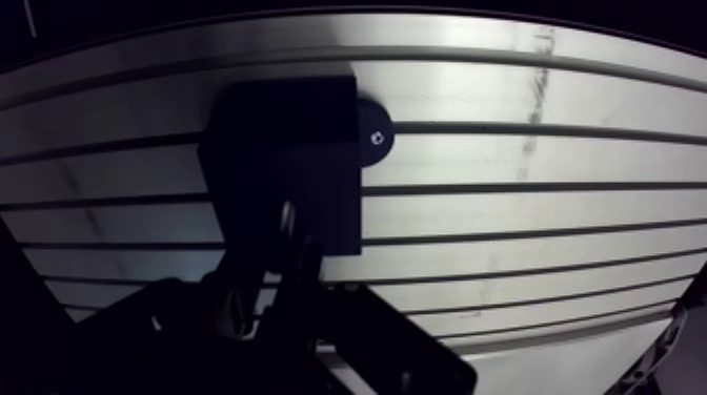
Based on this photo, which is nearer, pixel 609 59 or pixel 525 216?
pixel 609 59

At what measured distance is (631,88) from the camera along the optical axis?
8.89 inches

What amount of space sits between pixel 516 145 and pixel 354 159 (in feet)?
0.456

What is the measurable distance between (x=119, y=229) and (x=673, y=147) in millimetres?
474

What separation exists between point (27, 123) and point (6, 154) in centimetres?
4.9

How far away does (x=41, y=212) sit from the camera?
0.938ft

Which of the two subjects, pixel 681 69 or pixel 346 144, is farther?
pixel 681 69

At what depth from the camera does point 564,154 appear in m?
0.263

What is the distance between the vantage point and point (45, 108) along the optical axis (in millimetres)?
223

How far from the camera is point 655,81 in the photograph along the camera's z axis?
8.78 inches

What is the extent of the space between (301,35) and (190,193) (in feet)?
0.471

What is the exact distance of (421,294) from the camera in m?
0.360

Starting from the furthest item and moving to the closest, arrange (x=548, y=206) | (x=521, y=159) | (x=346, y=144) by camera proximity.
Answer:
(x=548, y=206)
(x=521, y=159)
(x=346, y=144)

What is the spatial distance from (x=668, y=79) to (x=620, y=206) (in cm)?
12.2

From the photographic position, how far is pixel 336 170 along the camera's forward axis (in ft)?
0.598

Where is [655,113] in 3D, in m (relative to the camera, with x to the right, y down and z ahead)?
(0.234, -0.072, 0.236)

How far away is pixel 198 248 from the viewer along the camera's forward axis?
1.040 ft

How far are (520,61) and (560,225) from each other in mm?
154

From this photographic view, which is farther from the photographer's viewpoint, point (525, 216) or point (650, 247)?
point (650, 247)

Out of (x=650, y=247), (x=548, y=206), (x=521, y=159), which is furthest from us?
(x=650, y=247)

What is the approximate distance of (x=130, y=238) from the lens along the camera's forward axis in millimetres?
306

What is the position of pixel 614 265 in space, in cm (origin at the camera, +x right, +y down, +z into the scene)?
(27.6, 5.9, 35.1)

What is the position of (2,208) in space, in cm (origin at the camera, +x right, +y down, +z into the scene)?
(-33.6, 0.0, 28.3)
